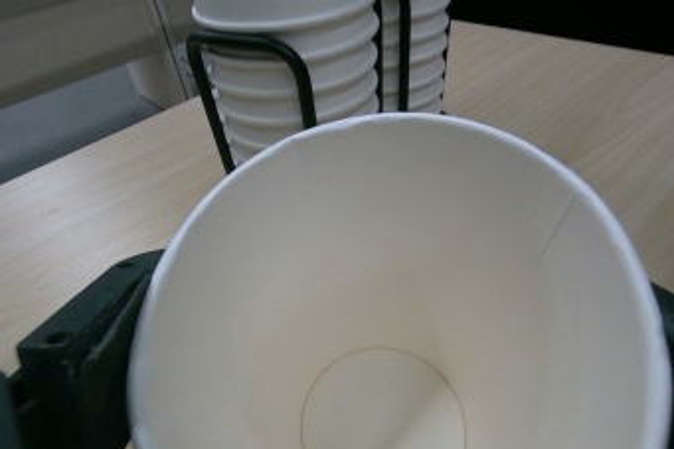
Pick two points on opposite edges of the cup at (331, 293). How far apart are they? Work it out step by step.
Real size ~ 7.8 cm
Edge pixels: (149, 293), (653, 293)
Size in the image = 653 - 149 = 504 px
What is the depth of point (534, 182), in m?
0.077
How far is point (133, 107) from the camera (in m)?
1.745
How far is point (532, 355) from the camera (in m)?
0.086
